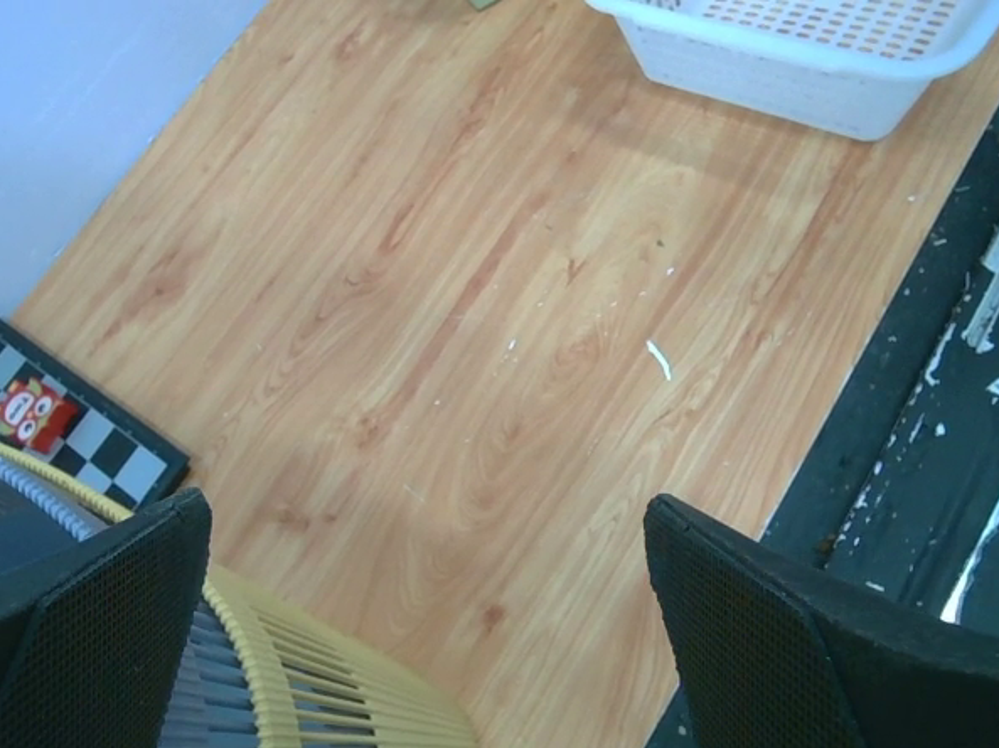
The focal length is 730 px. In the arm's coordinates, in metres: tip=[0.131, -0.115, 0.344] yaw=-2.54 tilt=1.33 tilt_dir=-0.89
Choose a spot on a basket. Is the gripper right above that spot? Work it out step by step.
Basket: pixel (828, 63)
Going straight down, the gripper lands at: (607, 671)
Error right in the image ≈ 0.171 m
Error up in the image ≈ 0.331 m
Image right, in the arm's axes = (cos(yaw), sin(yaw)) = (cos(-2.54), sin(-2.54)) = (-0.824, -0.566)
Image up, in the arm's axes = (-sin(yaw), cos(yaw)) = (0.566, -0.824)
Move = error right · image right + error up · image up = 0.171 · (-0.824, -0.566) + 0.331 · (0.566, -0.824) = (0.046, -0.370) m
Goal = tip + move = (0.131, -0.115) + (0.046, -0.370) = (0.177, -0.485) m
Length of the move = √(0.046² + (-0.370)²) = 0.373 m
Lined up (within 0.02 m)? 0.373 ≥ 0.02, so no
